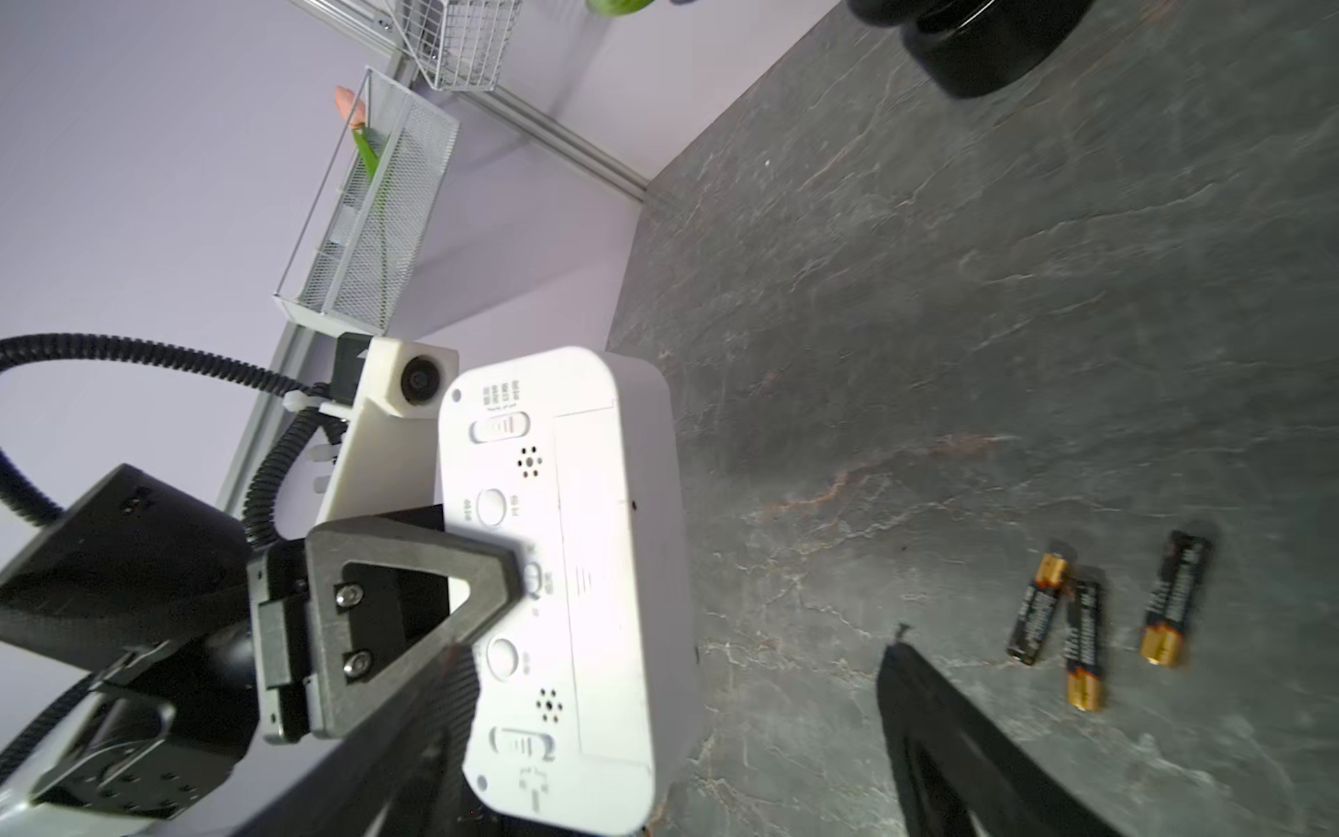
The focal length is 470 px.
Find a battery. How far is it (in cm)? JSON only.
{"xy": [1188, 553], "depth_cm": 16.5}
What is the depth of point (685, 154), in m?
0.674
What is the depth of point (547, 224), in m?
0.756
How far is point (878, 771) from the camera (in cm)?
23.3
